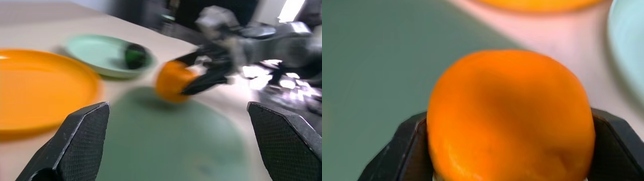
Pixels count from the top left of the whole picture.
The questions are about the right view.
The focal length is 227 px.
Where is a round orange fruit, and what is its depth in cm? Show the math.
Position in the image: (510, 133)
Endpoints: (428, 138), (594, 133)
Size in the image = √((594 − 428)² + (138 − 133)²) = 166 px
Physical size ≈ 5.4 cm
Distance from the camera = focal length × physical size / size in the image = 227 × 5.4 / 166 = 7.4 cm
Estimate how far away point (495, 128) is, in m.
0.068
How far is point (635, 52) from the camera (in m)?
0.166
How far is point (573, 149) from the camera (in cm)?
6.8
